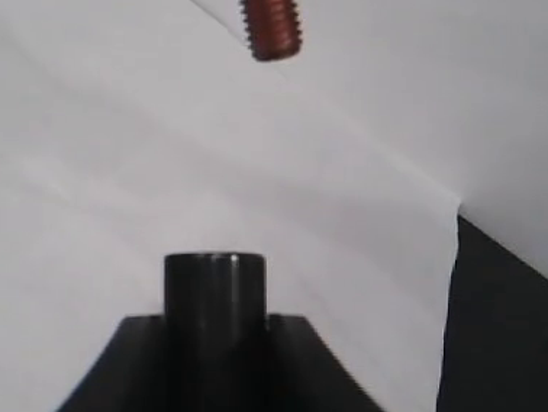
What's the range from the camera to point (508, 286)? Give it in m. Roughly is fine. 0.74 m.
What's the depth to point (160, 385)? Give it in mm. 107 mm.
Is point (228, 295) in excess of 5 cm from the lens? Yes.
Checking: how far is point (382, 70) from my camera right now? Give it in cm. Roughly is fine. 73 cm.
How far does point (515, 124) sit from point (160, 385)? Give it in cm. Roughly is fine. 66 cm.
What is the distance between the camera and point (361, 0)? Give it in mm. 702 mm.
